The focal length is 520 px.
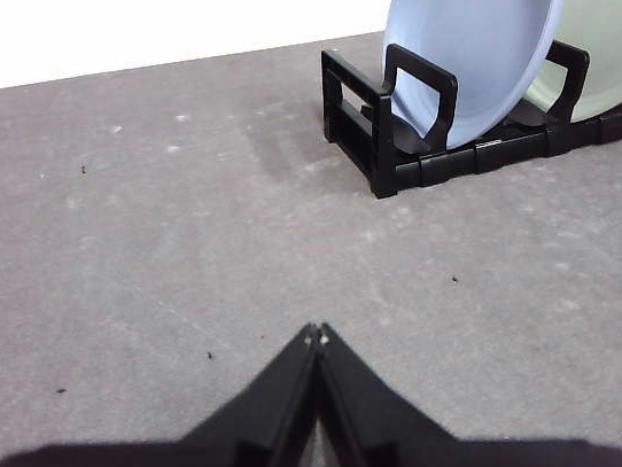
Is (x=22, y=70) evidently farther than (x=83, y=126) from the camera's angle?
Yes

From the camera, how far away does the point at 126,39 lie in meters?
0.665

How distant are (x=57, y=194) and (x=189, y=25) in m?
0.356

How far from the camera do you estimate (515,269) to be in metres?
0.313

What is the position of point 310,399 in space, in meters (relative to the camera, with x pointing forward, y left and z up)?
(0.112, 0.000, -0.036)

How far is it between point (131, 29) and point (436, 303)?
1.825 feet

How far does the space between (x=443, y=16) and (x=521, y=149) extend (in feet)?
0.423

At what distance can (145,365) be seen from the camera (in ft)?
0.885

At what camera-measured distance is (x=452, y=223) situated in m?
0.356

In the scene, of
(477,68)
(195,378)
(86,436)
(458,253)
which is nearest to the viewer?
(86,436)

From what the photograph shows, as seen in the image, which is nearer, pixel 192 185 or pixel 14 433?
pixel 14 433

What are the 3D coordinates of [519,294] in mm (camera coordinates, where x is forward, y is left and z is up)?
(295, -118, -35)

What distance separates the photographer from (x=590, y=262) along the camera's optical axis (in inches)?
12.35

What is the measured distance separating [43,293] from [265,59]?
18.03 inches

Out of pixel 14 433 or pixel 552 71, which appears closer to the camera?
pixel 14 433

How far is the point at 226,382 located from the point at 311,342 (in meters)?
0.154

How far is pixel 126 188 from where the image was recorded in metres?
0.422

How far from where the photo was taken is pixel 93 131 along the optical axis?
1.712 feet

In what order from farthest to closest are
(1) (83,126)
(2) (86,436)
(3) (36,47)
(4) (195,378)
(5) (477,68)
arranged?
(3) (36,47) → (1) (83,126) → (5) (477,68) → (4) (195,378) → (2) (86,436)

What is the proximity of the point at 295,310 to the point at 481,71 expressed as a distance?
0.239 metres

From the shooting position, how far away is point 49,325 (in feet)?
0.977

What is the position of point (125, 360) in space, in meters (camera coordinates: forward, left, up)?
(0.273, 0.096, -0.066)

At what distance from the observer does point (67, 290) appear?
322 mm
